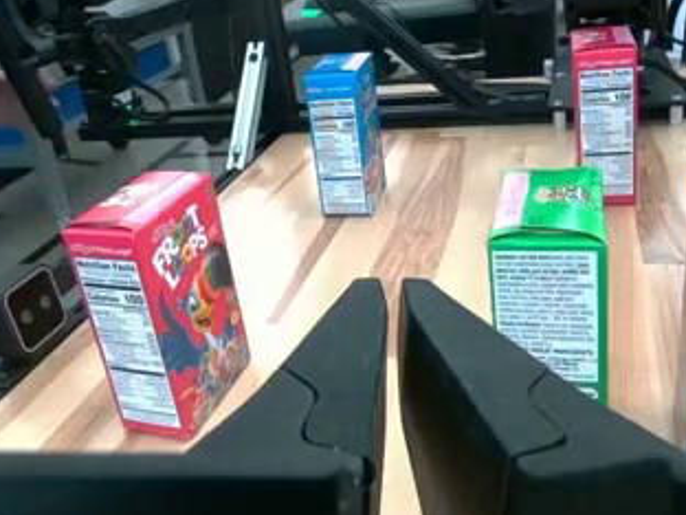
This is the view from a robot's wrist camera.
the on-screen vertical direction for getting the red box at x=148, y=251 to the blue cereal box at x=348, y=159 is up
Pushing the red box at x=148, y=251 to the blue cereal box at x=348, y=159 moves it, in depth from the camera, farther
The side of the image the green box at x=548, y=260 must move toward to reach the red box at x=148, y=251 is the left.
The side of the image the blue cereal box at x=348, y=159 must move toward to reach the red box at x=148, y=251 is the left.
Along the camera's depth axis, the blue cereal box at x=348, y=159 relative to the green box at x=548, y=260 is farther.
